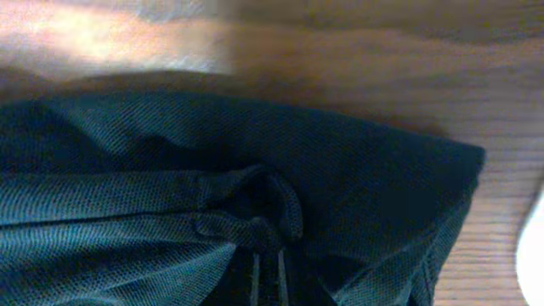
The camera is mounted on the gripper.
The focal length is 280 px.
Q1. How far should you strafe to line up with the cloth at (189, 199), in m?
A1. Left: 0.026 m.

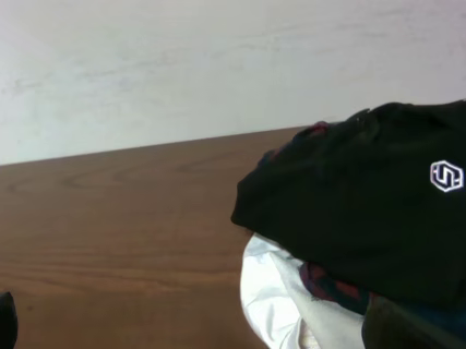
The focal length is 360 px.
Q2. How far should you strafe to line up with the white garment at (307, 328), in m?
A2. Right: 0.083 m.

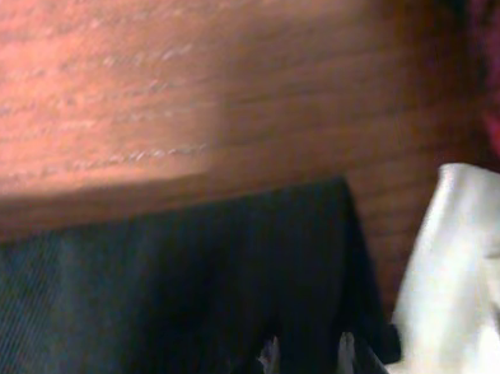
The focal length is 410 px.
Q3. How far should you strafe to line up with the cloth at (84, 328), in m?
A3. Left: 0.057 m.

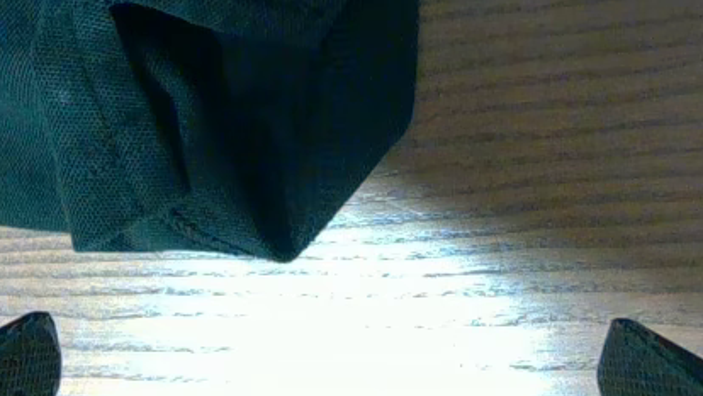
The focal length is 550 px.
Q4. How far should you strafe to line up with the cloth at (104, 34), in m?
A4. Left: 0.046 m.

